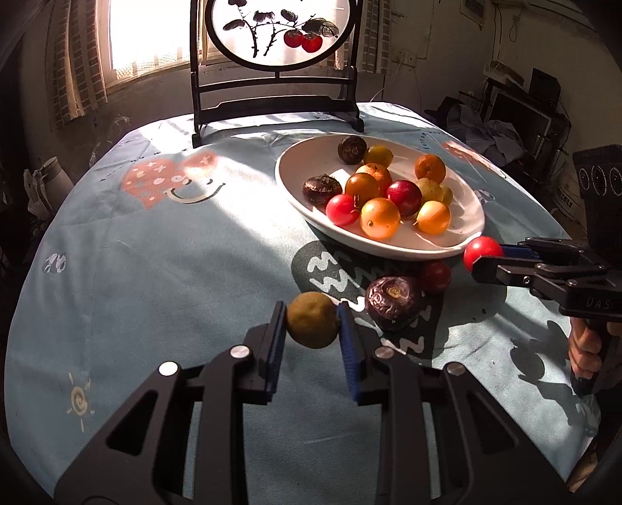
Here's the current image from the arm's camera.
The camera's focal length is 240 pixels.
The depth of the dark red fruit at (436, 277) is 0.18 m.
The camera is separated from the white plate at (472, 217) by 0.24 m.
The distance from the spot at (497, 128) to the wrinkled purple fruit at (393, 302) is 1.42 m.
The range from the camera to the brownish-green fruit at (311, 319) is 0.11 m.
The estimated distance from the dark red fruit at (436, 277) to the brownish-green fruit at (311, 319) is 0.12 m.
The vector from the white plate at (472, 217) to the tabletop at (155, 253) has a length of 0.35 m.
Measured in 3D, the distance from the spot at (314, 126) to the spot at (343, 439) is 0.50 m.
